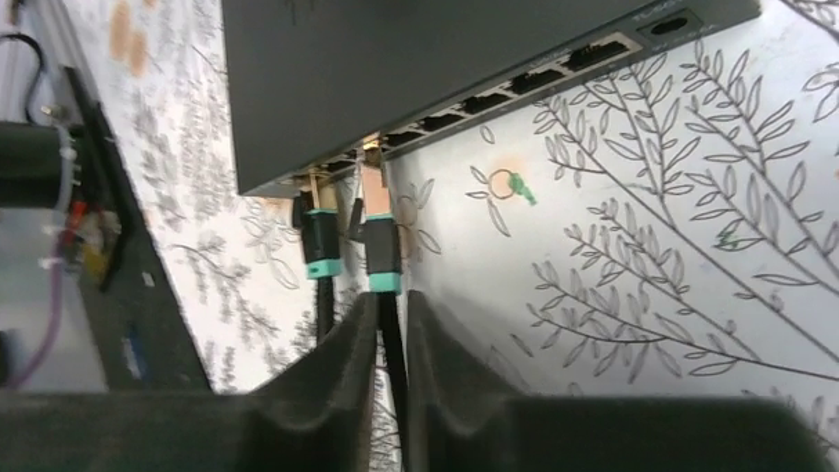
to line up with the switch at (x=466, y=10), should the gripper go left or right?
Right.
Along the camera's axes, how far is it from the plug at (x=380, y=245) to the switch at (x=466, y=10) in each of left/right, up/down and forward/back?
Right by 2.0 cm; up by 5.4 cm; back by 2.8 cm.
